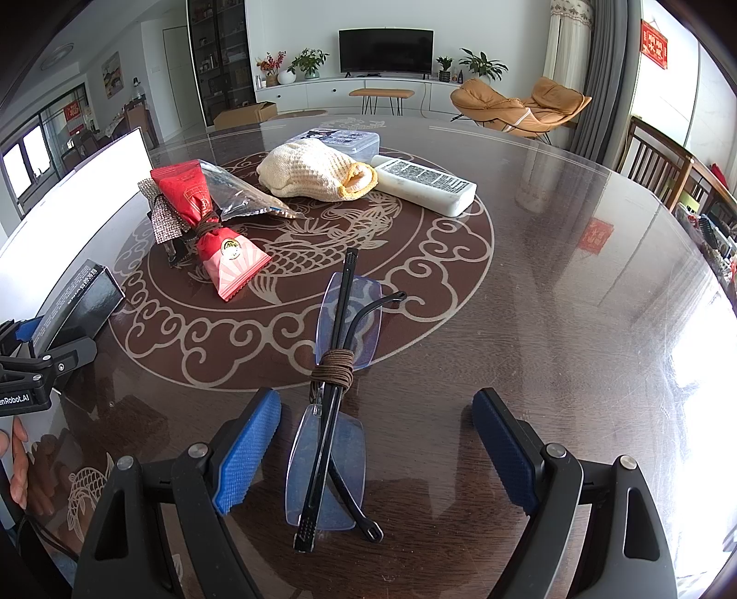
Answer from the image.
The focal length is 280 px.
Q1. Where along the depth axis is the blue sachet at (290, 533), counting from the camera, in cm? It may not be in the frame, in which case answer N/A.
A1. N/A

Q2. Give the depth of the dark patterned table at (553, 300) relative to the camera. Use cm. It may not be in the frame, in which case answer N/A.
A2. 16.2 cm

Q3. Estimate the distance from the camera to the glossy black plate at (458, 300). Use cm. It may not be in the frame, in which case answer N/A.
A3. N/A

